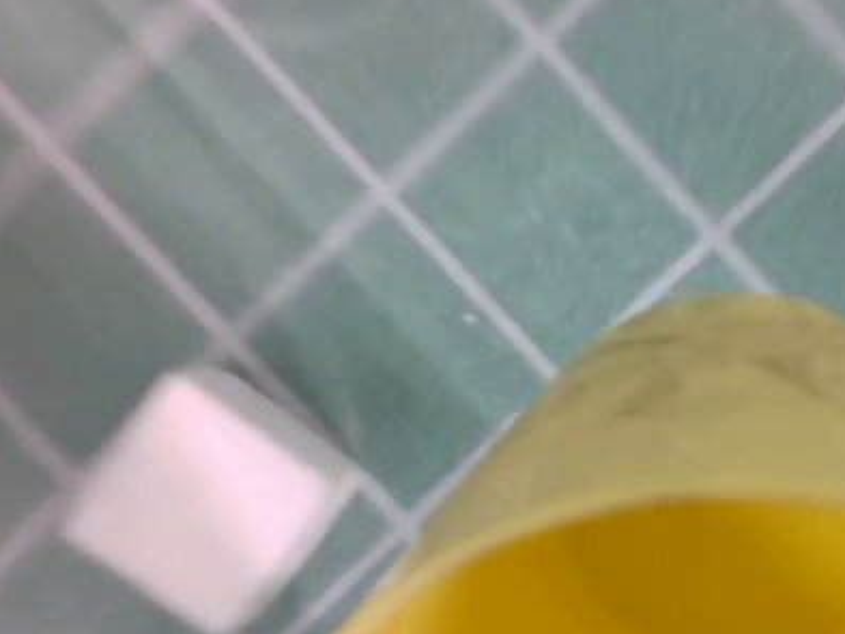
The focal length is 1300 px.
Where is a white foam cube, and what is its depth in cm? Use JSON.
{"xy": [213, 493], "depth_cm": 25.1}
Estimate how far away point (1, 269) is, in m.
0.28
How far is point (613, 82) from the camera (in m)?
0.28
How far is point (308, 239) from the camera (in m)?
0.28
